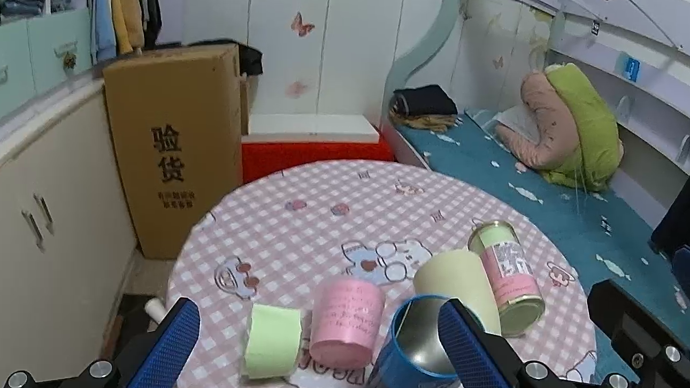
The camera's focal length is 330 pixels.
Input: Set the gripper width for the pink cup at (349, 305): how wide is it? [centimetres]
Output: 5.8 centimetres or so.
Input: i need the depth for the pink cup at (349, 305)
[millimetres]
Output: The camera is 271 millimetres from the pink cup at (349, 305).
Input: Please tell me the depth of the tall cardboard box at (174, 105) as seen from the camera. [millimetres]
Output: The camera is 949 millimetres from the tall cardboard box at (174, 105).
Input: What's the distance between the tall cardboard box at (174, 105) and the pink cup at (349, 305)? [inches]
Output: About 36.9 inches apart.
